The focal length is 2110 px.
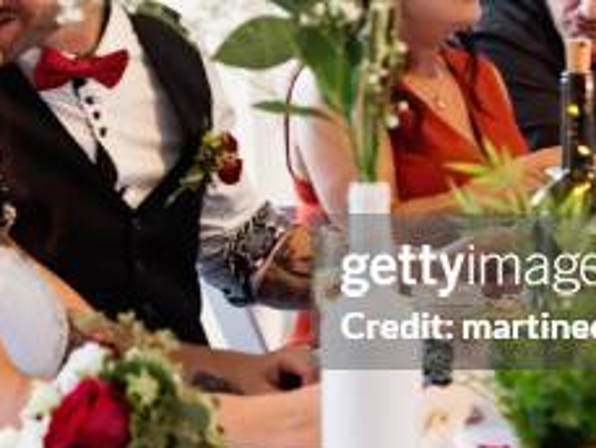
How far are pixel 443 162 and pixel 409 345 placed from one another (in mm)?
1545

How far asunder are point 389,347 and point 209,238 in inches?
52.7

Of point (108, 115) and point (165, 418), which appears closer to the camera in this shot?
point (165, 418)

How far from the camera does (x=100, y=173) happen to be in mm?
2905

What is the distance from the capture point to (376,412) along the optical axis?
1.78 metres

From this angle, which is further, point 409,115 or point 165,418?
point 409,115

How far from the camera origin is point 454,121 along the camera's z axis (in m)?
3.42

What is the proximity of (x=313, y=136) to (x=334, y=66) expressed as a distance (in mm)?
1315

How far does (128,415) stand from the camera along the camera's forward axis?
1.83 m

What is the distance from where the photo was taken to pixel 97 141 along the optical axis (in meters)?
2.94

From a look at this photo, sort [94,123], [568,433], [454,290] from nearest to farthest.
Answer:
[568,433]
[454,290]
[94,123]

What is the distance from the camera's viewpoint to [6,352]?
2272mm

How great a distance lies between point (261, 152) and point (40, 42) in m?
1.74

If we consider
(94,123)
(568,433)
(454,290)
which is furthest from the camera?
(94,123)

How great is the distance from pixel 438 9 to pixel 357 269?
1.47 m

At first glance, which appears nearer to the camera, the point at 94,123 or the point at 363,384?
the point at 363,384

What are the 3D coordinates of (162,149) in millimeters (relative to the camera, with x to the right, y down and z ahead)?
(-196, -107, 3065)

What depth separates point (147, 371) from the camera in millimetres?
1850

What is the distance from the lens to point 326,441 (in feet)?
5.95

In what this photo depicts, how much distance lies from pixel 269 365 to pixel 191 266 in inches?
20.8

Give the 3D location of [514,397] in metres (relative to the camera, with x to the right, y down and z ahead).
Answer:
(0.17, 0.13, 1.65)

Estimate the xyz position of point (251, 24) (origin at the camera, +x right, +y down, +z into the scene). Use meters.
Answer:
(-0.04, -0.17, 1.75)

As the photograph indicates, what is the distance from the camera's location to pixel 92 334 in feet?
7.58
